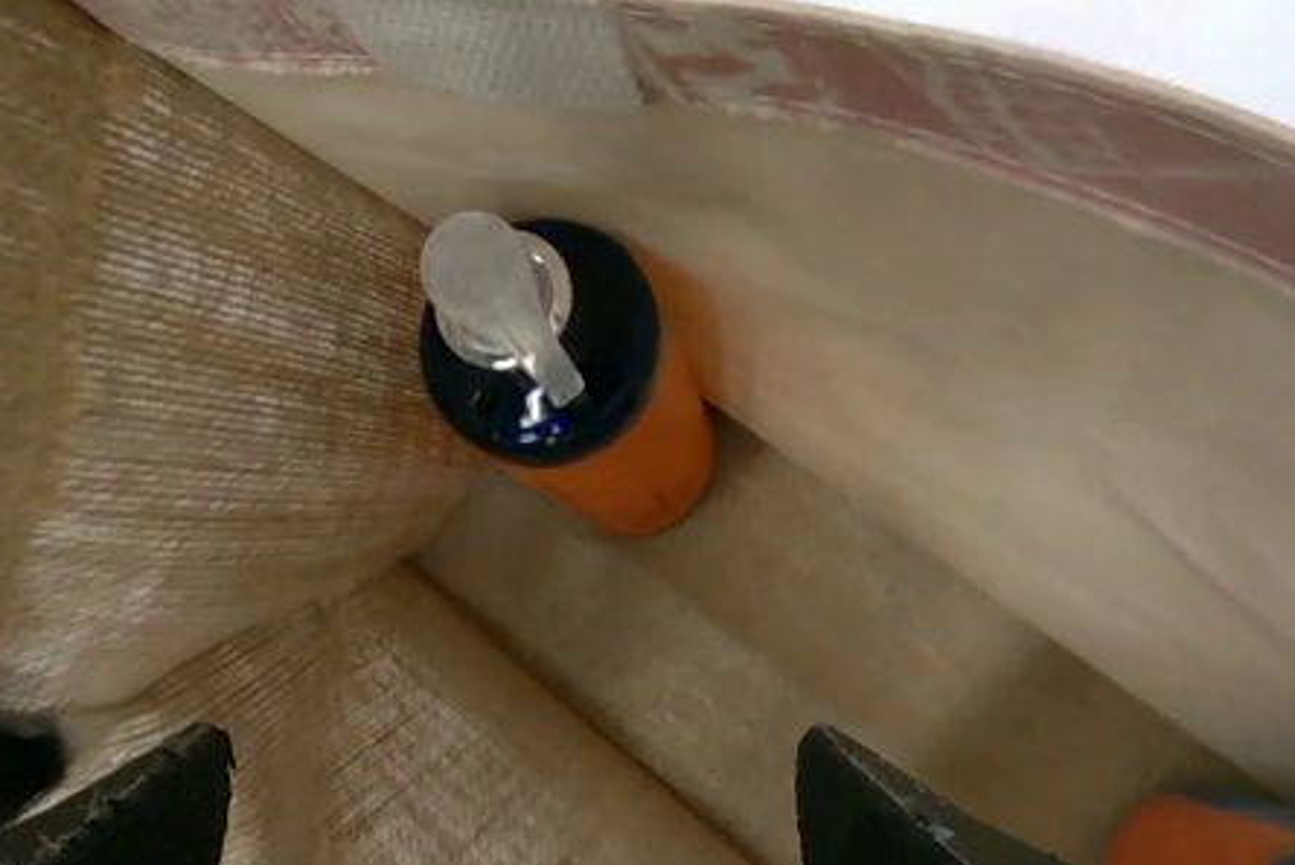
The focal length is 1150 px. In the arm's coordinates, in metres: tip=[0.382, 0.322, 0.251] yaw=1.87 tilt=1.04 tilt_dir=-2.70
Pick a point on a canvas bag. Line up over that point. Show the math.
Canvas bag: pixel (1081, 362)
Going straight down, the gripper lands at: (678, 757)
Gap right in the picture ~ 0.083 m
Gap up in the picture ~ 0.063 m
Picture right, in the arm's axes = (cos(yaw), sin(yaw)) = (cos(1.87), sin(1.87)) = (-0.295, 0.956)
Picture up, in the arm's axes = (-sin(yaw), cos(yaw)) = (-0.956, -0.295)
Move = gap right * picture right + gap up * picture up = 0.083 * (-0.295, 0.956) + 0.063 * (-0.956, -0.295) = (-0.085, 0.061) m
Goal = tip + move = (0.382, 0.322) + (-0.085, 0.061) = (0.297, 0.383) m
Length of the move = sqrt((-0.085)**2 + 0.061**2) = 0.105 m
Lined up to begin with (within 0.02 m)? 0.105 >= 0.02, so no
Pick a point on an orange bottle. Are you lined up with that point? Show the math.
Orange bottle: pixel (551, 362)
Going straight down, the gripper lands at: (678, 757)
Gap right in the picture ~ -0.011 m
Gap up in the picture ~ 0.080 m
Picture right, in the arm's axes = (cos(yaw), sin(yaw)) = (cos(1.87), sin(1.87)) = (-0.295, 0.956)
Picture up, in the arm's axes = (-sin(yaw), cos(yaw)) = (-0.956, -0.295)
Move = gap right * picture right + gap up * picture up = -0.011 * (-0.295, 0.956) + 0.080 * (-0.956, -0.295) = (-0.073, -0.034) m
Goal = tip + move = (0.382, 0.322) + (-0.073, -0.034) = (0.309, 0.288) m
Length of the move = sqrt((-0.073)**2 + (-0.034)**2) = 0.081 m
Lined up (within 0.02 m)? 0.081 >= 0.02, so no
